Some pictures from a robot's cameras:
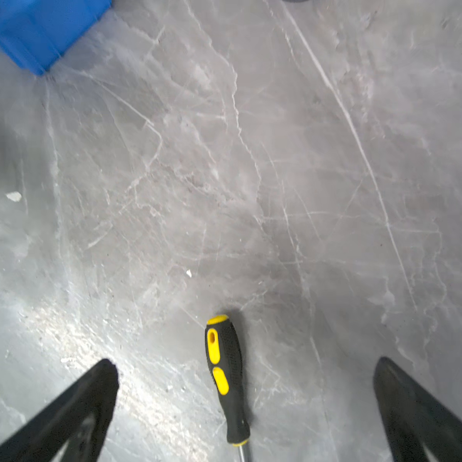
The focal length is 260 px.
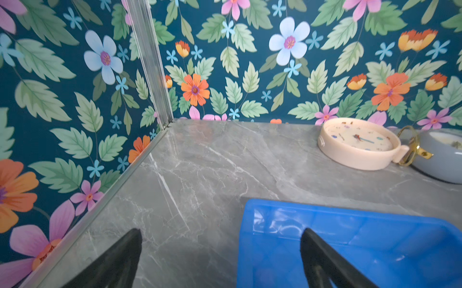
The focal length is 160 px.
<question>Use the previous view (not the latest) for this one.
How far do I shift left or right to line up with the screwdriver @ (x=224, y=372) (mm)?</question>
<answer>left: 11 mm</answer>
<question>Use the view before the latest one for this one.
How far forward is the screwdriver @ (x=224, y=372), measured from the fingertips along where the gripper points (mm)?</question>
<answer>60 mm</answer>
